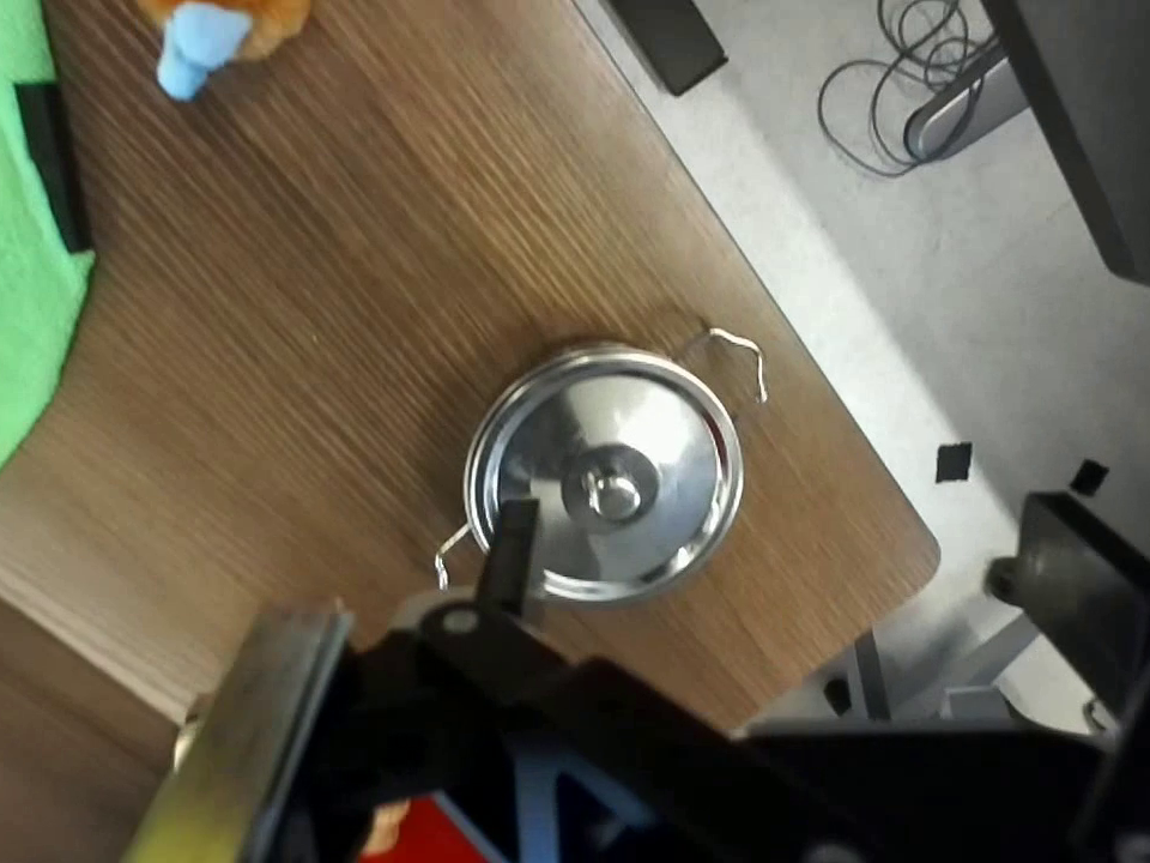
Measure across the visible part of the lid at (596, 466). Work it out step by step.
Real size ≈ 10.0 cm
Edges: (502, 397), (711, 551)
Size in pixels = √((711 - 502)² + (551 - 397)²) = 260 px
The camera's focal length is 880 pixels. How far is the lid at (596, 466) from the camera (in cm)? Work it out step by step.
Distance from the camera = focal length × real size / size in pixels = 880 × 10.0 / 260 = 33.8 cm
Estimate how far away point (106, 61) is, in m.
0.263
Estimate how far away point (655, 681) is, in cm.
39.3
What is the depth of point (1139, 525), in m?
1.396
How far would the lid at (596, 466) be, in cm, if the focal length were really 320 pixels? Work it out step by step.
Distance from the camera = focal length × real size / size in pixels = 320 × 10.0 / 260 = 12.3 cm
